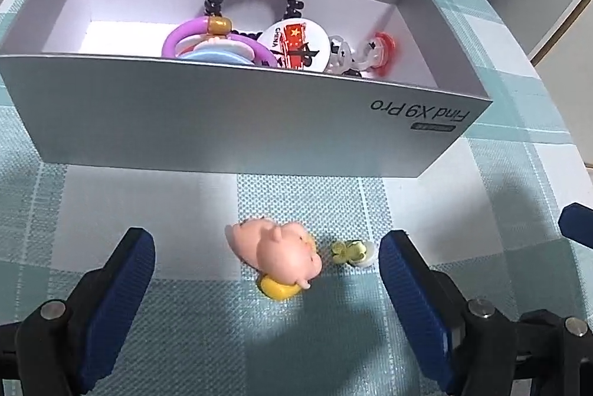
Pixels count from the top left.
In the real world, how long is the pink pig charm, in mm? 33
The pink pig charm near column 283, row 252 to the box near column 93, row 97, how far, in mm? 81
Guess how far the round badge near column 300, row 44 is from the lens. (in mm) 177
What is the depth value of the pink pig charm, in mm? 120
